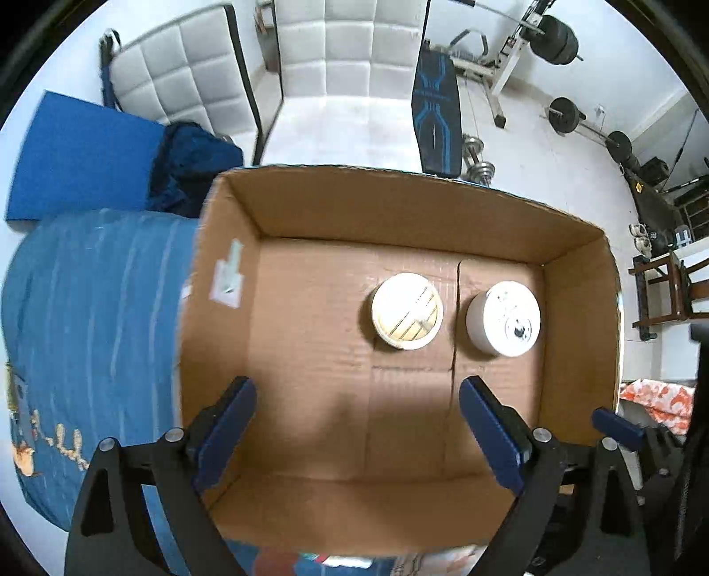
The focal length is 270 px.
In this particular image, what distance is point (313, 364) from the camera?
0.243 metres

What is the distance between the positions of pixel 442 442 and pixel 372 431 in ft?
0.243

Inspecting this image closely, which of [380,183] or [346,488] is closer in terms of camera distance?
[380,183]

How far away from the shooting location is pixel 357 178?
0.166m

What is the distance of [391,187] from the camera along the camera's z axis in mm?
173

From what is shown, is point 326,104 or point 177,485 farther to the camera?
point 326,104

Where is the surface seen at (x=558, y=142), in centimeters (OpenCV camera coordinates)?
(138.7, -108.3, 124.2)

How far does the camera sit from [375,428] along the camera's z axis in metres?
0.237

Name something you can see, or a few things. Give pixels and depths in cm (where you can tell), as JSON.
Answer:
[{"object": "weight bench", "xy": [437, 111], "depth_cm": 98.6}, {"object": "blue striped cover", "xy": [89, 319]}, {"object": "gold tin", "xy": [407, 311], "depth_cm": 22.8}, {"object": "white tin", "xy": [505, 318], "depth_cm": 21.6}, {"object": "open cardboard box", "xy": [399, 208], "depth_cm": 20.0}, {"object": "blue mat", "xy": [75, 155]}]

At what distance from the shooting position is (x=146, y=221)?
0.852 feet

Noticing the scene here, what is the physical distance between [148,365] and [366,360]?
0.242m

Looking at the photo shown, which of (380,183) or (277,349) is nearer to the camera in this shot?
(380,183)

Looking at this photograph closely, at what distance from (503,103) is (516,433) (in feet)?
6.601

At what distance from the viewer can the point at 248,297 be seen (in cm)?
23.3

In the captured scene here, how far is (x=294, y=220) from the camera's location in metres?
0.224

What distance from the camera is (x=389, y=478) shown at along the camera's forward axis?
0.753 ft

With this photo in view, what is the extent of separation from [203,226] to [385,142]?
25.51 inches

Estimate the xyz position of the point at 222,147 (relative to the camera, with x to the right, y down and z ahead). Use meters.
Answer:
(-0.351, -0.400, 0.568)
